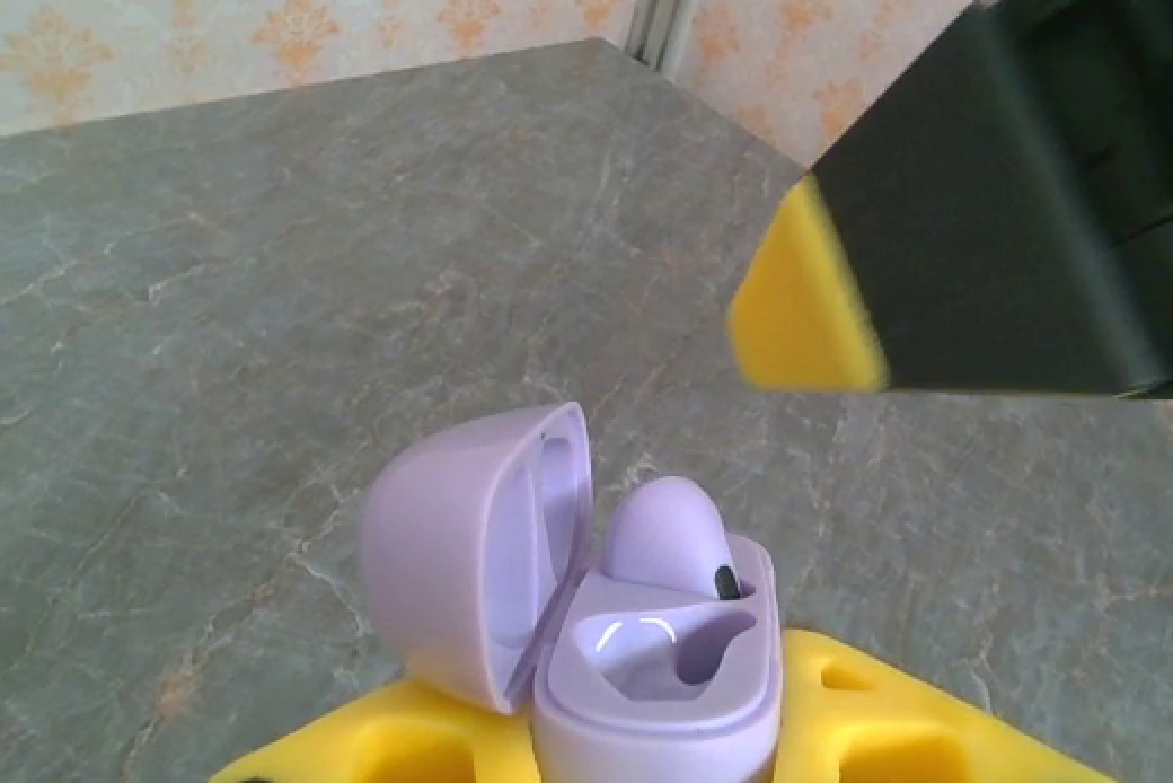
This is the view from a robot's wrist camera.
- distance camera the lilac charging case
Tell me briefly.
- Looks like 3.1 inches.
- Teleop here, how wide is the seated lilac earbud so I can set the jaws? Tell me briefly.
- The seated lilac earbud: about 0.5 inches.
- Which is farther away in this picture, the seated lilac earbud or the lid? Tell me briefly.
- It would be the seated lilac earbud.
